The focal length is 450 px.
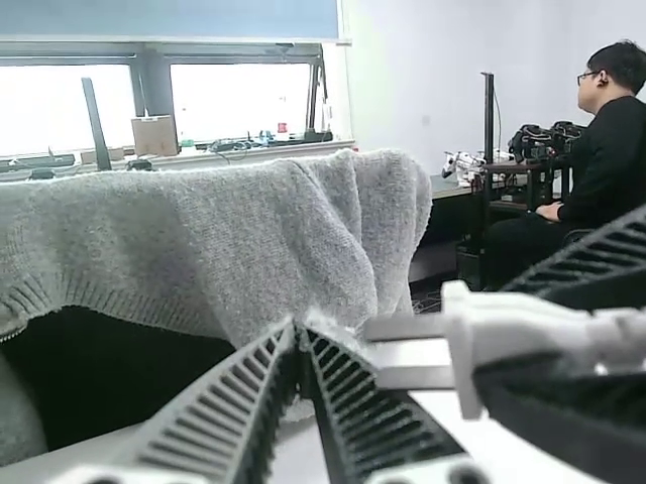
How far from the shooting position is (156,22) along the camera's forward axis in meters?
2.050

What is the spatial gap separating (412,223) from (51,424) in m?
0.445

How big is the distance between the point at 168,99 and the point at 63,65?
47.0 centimetres

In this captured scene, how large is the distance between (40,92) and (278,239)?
224.4cm

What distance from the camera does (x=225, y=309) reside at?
40.4 centimetres

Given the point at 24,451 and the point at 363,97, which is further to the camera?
the point at 363,97

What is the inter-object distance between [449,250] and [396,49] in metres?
1.139

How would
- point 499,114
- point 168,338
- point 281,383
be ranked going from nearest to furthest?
point 281,383, point 168,338, point 499,114

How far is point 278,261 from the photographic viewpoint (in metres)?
0.410

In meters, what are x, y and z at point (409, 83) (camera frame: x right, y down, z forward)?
(0.489, -0.914, 2.600)

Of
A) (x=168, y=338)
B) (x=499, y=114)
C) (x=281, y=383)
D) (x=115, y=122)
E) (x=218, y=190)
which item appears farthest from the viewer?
(x=499, y=114)

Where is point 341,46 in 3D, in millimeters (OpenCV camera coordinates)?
(97, -1045, 2426)

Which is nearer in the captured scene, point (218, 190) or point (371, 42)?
point (218, 190)

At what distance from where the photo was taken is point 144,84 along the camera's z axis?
220.3cm

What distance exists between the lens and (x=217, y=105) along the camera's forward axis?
2.357 m

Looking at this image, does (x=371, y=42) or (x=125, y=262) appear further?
(x=371, y=42)

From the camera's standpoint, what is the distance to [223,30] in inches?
83.49

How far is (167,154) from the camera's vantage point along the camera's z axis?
2146mm

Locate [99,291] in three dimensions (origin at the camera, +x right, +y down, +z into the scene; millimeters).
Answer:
(-207, 45, 423)

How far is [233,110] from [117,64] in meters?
0.570

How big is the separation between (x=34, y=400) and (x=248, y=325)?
26.1 centimetres

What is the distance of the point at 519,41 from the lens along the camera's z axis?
2624 millimetres

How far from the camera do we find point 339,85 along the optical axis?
8.132 ft
